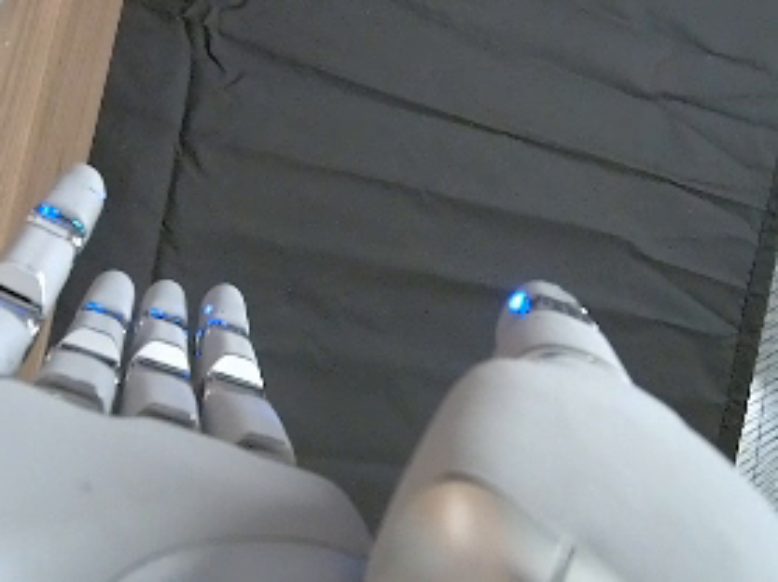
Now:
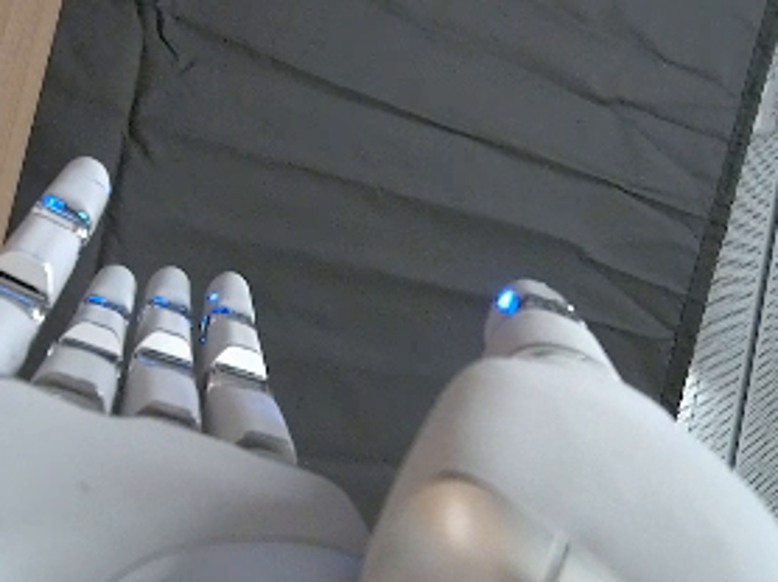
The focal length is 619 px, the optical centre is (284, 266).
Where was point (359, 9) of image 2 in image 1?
[398, 18]
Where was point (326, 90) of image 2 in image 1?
[368, 97]
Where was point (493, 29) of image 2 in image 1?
[532, 30]
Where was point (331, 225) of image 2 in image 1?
[378, 228]
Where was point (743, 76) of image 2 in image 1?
out of view
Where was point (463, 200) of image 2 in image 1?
[509, 199]
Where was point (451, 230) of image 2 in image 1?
[499, 230]
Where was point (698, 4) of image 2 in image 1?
out of view
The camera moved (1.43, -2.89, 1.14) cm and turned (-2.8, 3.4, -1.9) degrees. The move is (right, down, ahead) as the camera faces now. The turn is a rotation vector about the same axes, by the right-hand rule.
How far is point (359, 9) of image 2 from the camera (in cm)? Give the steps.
Same point in image 1: (398, 18)
Lens distortion: small, but non-square pixels can throw off triangulation
Depth by eye: about 69.0 cm
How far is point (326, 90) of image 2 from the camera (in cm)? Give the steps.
Same point in image 1: (368, 97)
Lens distortion: small, but non-square pixels can throw off triangulation
Depth by eye: about 68.0 cm
